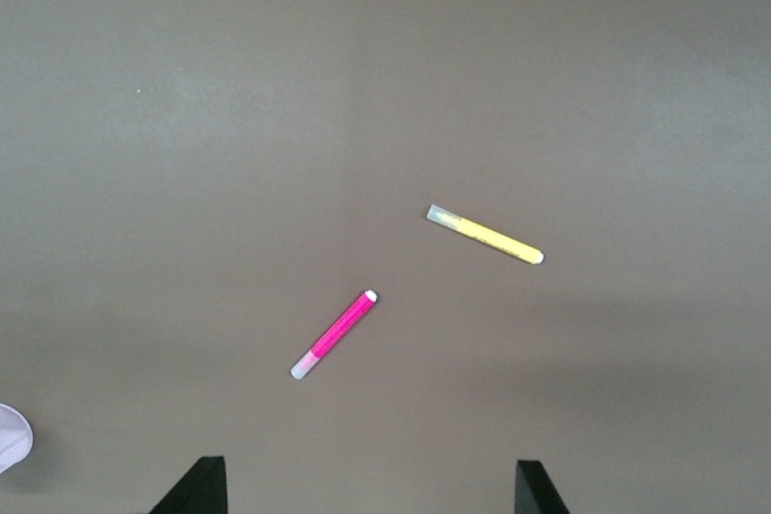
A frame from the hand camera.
Do you need to move left to be aligned with the magenta pen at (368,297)?

yep

Along the tool's pointing axis, how far past the tip is the magenta pen?

Still 379 mm.

